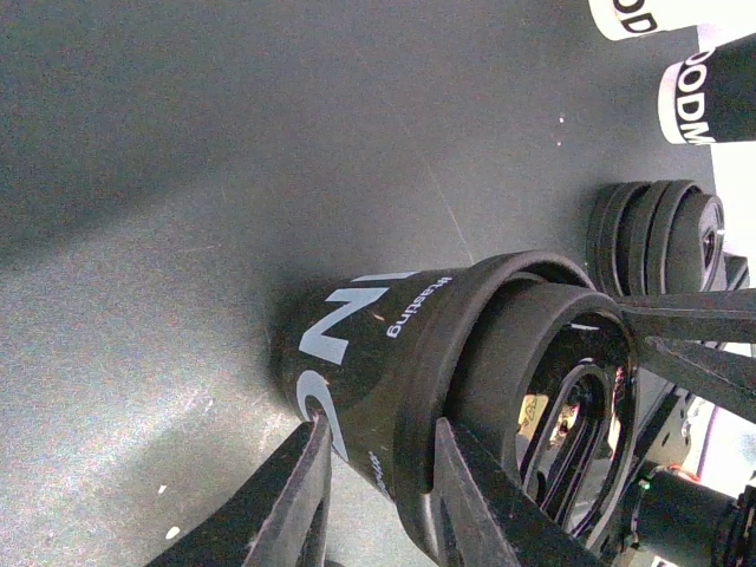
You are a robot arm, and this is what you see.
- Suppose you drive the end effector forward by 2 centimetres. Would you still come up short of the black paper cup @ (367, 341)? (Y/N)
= Y
